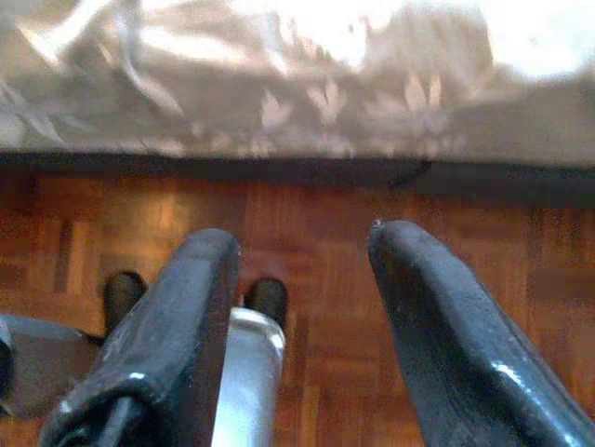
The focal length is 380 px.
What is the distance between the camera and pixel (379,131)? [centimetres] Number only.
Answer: 35.4
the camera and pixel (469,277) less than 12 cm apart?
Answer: Yes.
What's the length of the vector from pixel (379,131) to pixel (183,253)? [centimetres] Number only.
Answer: 30.8
